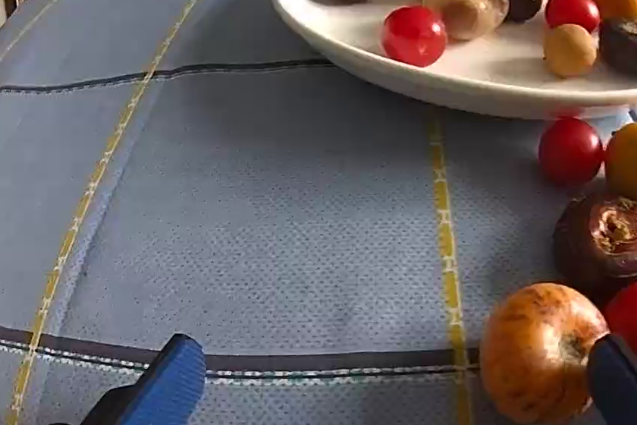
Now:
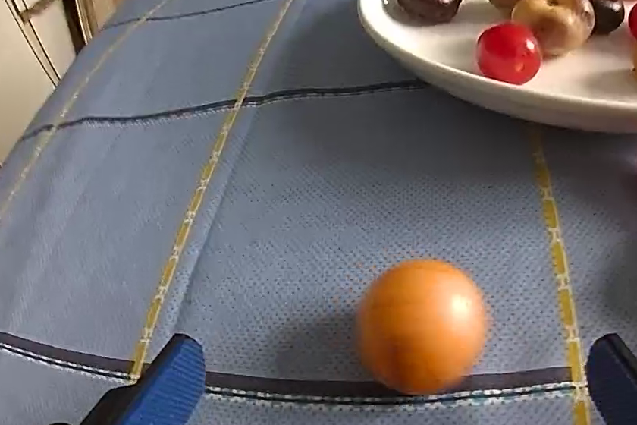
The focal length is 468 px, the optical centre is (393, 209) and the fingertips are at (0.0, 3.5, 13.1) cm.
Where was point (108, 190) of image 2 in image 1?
[18, 160]
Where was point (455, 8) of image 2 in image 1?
out of view
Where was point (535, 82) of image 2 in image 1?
[437, 65]
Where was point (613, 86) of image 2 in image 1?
[520, 72]
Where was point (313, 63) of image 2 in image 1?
[225, 38]
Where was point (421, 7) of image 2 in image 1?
out of view
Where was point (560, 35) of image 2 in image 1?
[470, 20]
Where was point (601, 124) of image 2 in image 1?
[502, 109]
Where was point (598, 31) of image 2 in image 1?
[512, 18]
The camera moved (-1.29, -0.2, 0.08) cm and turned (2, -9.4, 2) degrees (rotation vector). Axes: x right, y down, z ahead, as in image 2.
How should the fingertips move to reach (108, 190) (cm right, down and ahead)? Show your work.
In image 1: (18, 160)
Lens distortion: too large to triangulate
Depth ~ 22.3 cm
Right of the camera ~ -15.8 cm
Down from the camera ~ -1.1 cm
Offset = (right, down, depth) - fingertips = (-15.8, -1.1, 22.3) - (0.0, 3.5, 13.1) = (-15.8, -4.6, 9.2) cm
Would closing now pinch that exact spot? no
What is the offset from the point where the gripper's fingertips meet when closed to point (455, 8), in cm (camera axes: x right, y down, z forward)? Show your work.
In image 1: out of view, so can't triangulate
Depth ~ 26.5 cm
Right of the camera ~ 3.8 cm
Down from the camera ~ -12.3 cm
Offset = (right, down, depth) - fingertips = (3.8, -12.3, 26.5) - (0.0, 3.5, 13.1) = (3.8, -15.8, 13.4) cm
Would closing now pinch that exact spot? no
